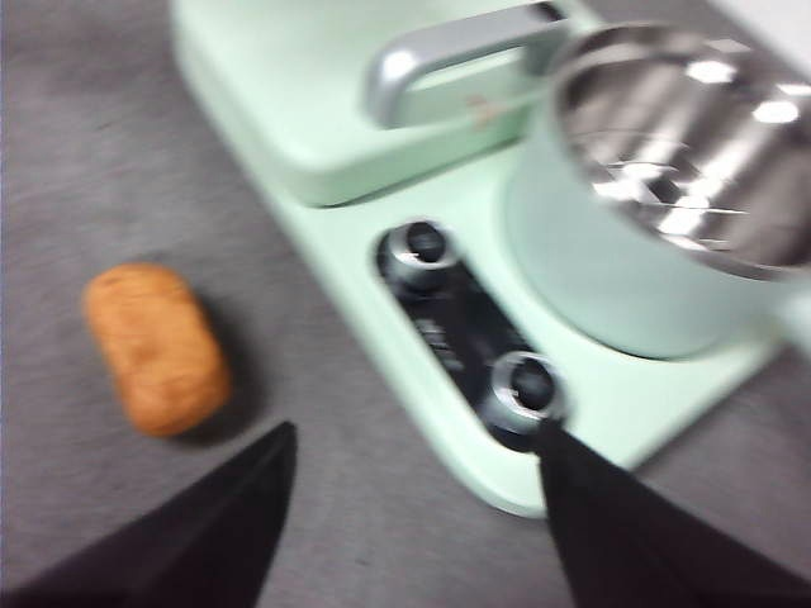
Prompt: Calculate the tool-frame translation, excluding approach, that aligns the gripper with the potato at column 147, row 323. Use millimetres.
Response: 125 mm to the left / 33 mm down

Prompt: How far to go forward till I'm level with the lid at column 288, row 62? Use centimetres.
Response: 23.1 cm

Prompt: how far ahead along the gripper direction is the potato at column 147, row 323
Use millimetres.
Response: 141 mm

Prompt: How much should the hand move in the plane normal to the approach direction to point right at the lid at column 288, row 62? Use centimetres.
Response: 6.9 cm to the left / 8.1 cm up

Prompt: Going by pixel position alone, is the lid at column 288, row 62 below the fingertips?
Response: no

